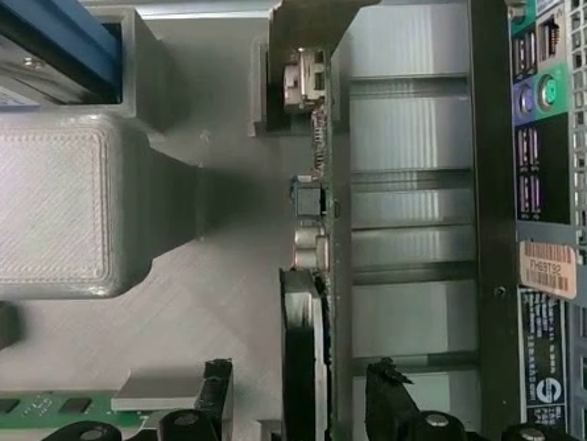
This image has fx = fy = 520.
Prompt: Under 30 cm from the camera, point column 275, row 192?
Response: yes

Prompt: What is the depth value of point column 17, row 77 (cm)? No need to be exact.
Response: The camera sees point column 17, row 77 at a depth of 14 cm.

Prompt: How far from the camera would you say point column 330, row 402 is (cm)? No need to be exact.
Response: The picture puts point column 330, row 402 at a depth of 14 cm.

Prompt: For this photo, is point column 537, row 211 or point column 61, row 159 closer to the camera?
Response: Of the two, point column 537, row 211 and point column 61, row 159, the one nearest the camera is point column 61, row 159.

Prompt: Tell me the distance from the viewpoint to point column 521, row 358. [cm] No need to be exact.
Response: The camera depth at point column 521, row 358 is 21 cm.

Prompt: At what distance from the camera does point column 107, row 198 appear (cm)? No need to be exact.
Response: The range from the camera to point column 107, row 198 is 8 cm.

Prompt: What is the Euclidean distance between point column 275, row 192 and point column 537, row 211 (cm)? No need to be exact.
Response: Point column 275, row 192 and point column 537, row 211 are 10 cm apart.

